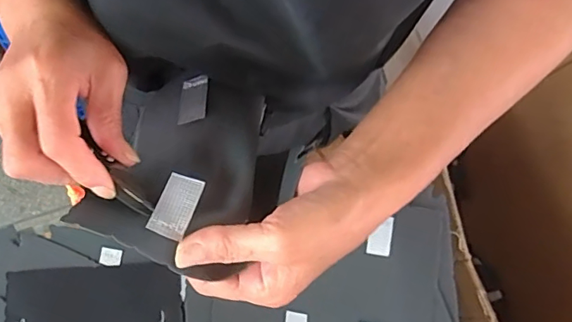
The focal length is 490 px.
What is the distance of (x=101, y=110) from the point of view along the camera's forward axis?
9.73 inches

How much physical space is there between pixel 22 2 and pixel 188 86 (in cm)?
11.6

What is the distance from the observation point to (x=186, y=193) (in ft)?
0.830

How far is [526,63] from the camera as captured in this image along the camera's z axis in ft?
1.025

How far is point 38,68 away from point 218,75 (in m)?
0.114

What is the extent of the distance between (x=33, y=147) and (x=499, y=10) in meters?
0.265

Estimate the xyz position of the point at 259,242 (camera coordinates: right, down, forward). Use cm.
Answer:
(-1.4, 4.0, 23.6)

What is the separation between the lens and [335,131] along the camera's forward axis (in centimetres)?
48.0

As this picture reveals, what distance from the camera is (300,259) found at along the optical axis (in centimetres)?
24.2

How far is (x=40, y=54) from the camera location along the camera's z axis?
21.6cm

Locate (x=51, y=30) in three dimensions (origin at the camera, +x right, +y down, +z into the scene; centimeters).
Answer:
(-11.8, -6.6, 23.1)

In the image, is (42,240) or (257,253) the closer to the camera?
(257,253)

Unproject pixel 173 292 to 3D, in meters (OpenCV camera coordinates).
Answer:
(-0.106, 0.124, 0.440)

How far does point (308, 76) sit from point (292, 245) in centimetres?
11.5

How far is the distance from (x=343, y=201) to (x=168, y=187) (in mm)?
89

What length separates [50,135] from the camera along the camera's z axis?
0.684 ft

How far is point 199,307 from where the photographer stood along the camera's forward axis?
0.436 metres

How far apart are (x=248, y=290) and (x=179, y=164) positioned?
9.2cm

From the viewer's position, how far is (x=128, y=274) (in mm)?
441
